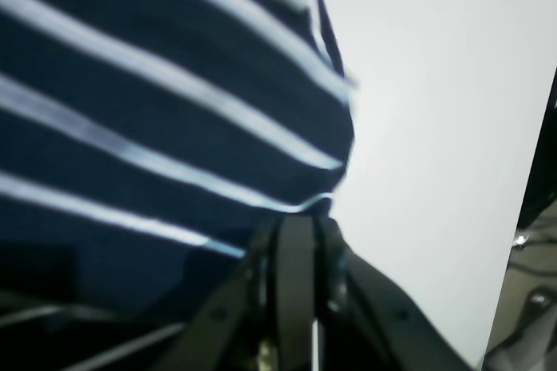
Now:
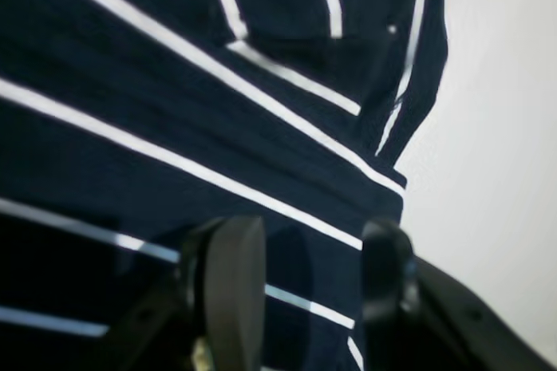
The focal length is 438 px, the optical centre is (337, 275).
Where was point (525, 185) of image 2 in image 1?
[430, 235]
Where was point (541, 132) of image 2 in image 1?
[440, 191]
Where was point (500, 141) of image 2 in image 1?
[405, 199]
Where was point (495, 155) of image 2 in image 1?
[402, 210]
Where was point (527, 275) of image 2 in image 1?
[438, 312]
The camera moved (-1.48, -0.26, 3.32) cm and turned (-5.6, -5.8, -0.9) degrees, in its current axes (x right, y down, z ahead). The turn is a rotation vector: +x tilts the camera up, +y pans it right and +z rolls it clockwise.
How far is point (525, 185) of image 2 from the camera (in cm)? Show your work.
Same point in image 1: (430, 235)
Lens distortion: small
With the camera's turn undone = (430, 235) rotated by (5.6, 5.8, 0.9) degrees = (480, 191)
Disparity in x = 480 − 525 = -45 px
Pixels from centre = 480 − 337 = 143 px
Depth = (focal length × move right − pixels from centre × move ahead) / disparity = (438 × (-1.48) − 143 × 3.32) / (-45) = (-648.24 − 474.76) / (-45) = -1123 / (-45) = 25.0 cm
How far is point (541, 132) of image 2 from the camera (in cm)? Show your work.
Same point in image 1: (440, 191)
Lens distortion: small
With the camera's turn undone = (440, 191) rotated by (5.6, 5.8, 0.9) degrees = (493, 144)
Disparity in x = 493 − 541 = -48 px
Pixels from centre = 493 − 337 = 156 px
Depth = (focal length × move right − pixels from centre × move ahead) / disparity = (438 × (-1.48) − 156 × 3.32) / (-48) = (-648.24 − 517.92) / (-48) = -1166.16 / (-48) = 24.3 cm
